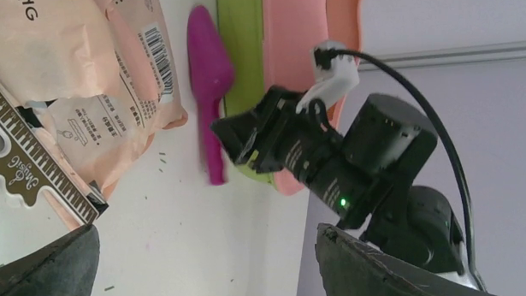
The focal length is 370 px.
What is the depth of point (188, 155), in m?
0.482
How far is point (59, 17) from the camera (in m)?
0.219
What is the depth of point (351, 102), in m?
0.947
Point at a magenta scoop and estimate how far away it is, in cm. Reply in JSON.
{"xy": [209, 62], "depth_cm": 46.8}
